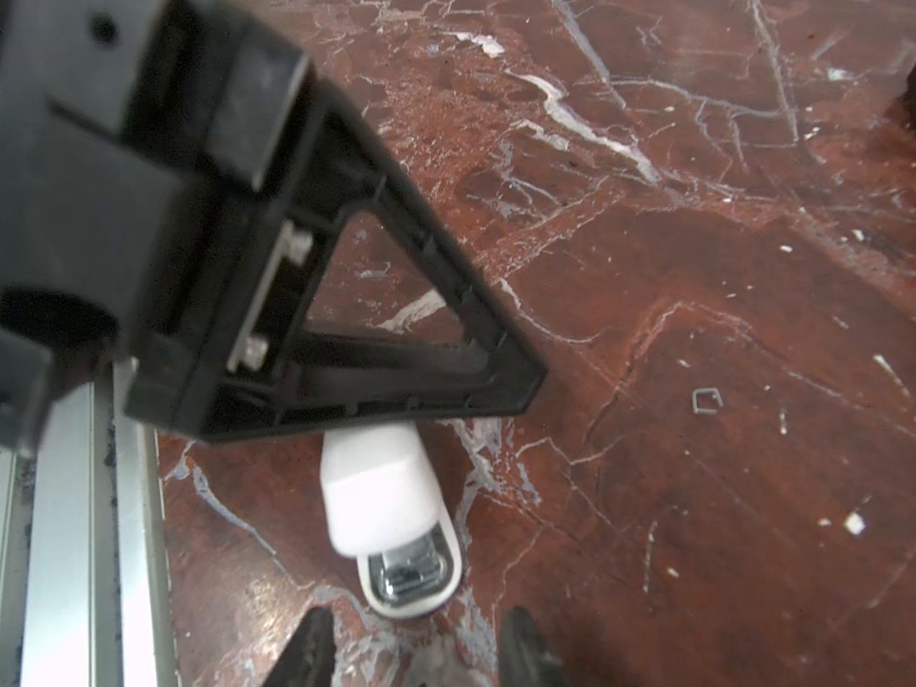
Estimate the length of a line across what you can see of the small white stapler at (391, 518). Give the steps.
Real size ~ 2.9 cm
Edge pixels: (330, 540), (443, 500)
Size in pixels = sqrt((443 - 330)**2 + (540 - 500)**2) = 120 px
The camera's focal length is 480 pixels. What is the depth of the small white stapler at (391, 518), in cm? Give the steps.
Distance from the camera = focal length * real size / size in pixels = 480 * 2.9 / 120 = 11.6 cm
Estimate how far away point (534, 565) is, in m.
0.13
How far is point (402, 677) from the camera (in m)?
0.12
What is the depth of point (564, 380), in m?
0.16
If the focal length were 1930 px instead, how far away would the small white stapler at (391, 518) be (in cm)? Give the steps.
Distance from the camera = focal length * real size / size in pixels = 1930 * 2.9 / 120 = 46.6 cm
